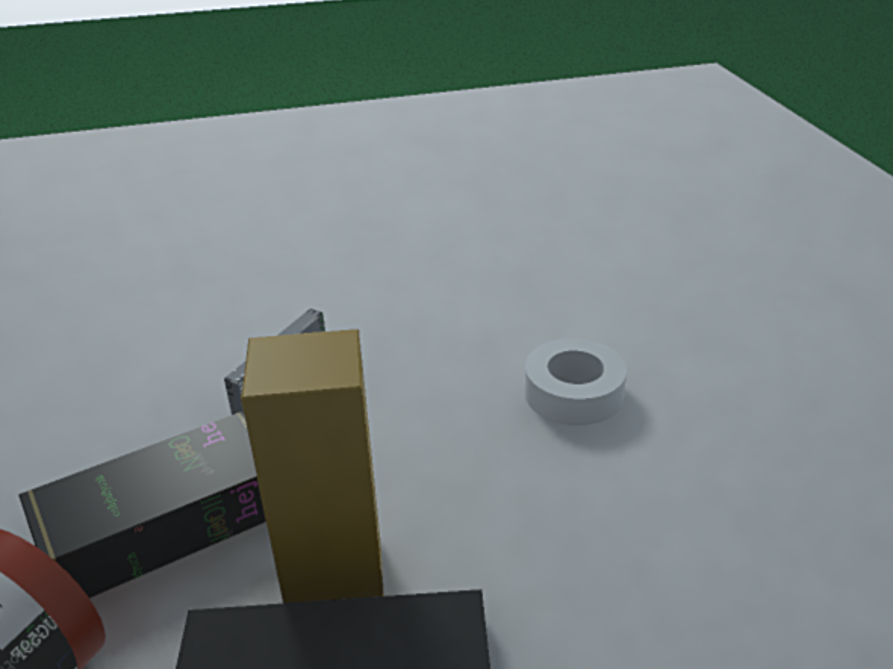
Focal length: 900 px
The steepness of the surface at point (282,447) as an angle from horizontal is 90 degrees.
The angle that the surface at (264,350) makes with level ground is 0 degrees.
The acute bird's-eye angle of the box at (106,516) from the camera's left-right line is 31 degrees.
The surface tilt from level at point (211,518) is 90 degrees.
